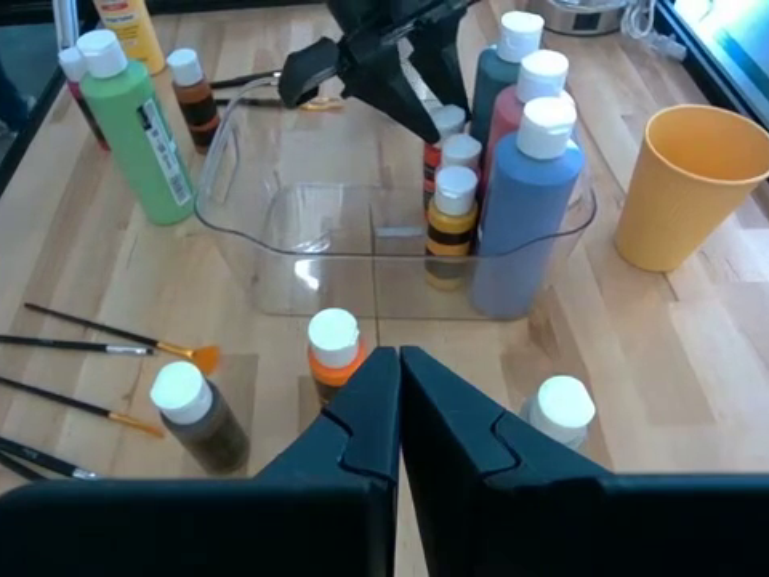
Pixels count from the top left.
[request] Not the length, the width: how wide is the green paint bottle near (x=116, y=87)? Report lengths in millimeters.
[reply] Something like 44 mm.
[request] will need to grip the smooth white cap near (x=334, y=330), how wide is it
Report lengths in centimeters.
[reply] Approximately 3 cm.
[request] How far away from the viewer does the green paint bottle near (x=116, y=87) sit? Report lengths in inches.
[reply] About 14 in from the camera.
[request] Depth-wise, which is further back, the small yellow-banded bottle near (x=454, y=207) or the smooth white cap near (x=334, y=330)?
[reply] The small yellow-banded bottle, it's more distant.
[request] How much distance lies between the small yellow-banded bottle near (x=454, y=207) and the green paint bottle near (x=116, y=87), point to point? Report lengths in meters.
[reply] 0.25 m or so.
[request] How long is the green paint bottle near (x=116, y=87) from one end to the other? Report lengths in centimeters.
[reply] My estimate is 16 cm.
